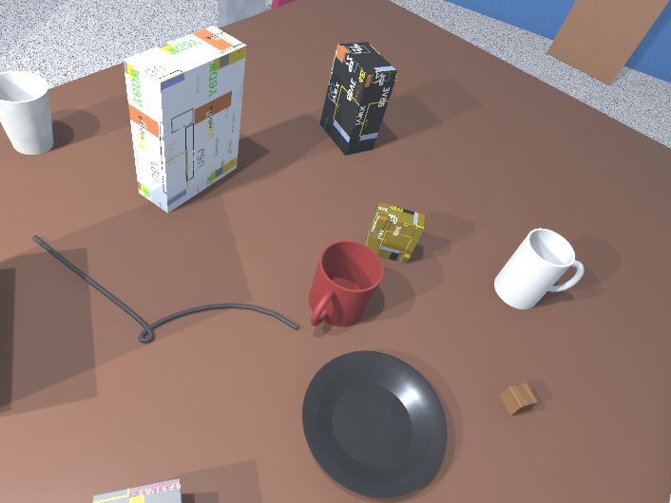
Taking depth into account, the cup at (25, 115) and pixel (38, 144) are 5.8 centimetres apart.
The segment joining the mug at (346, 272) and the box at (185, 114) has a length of 30.1 centimetres.
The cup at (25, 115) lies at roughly 69.3 centimetres from the camera.
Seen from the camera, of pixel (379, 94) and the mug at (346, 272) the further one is pixel (379, 94).
